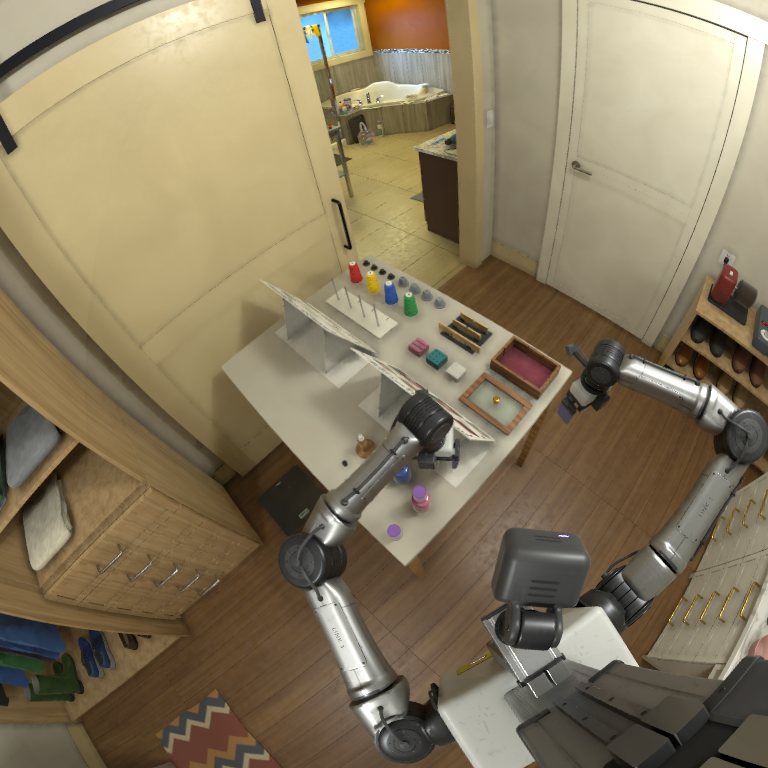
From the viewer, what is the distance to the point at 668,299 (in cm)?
182.6

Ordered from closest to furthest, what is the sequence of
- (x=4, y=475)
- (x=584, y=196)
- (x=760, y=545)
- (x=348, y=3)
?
(x=4, y=475) < (x=760, y=545) < (x=584, y=196) < (x=348, y=3)

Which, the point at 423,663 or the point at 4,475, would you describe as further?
the point at 423,663

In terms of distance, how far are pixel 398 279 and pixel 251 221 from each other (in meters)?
0.65

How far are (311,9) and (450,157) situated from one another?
4.27 metres

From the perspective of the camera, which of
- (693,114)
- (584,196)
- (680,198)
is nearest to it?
(693,114)

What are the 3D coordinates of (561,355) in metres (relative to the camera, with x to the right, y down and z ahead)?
(1.127, -0.181, 2.232)

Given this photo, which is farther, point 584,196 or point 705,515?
point 584,196

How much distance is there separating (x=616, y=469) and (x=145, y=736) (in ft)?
10.23

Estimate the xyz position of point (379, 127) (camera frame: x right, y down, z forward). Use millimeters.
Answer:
(-64, -3629, 4539)

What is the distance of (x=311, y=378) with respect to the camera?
1342 mm

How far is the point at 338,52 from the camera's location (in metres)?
4.42

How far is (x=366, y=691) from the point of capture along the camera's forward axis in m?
0.48

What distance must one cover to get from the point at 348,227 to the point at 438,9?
487.0cm

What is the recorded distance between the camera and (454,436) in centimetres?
103.2

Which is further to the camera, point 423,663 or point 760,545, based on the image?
point 423,663

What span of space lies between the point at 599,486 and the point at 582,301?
52.99 inches

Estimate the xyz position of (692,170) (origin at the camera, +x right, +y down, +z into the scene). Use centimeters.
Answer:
(152.1, -105.3, 122.4)

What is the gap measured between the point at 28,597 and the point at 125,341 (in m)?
1.03

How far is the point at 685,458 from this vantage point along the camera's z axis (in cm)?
170.9

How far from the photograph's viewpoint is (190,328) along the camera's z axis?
4.351 ft

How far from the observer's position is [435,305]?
4.753 feet

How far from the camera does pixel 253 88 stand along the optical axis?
0.94 m
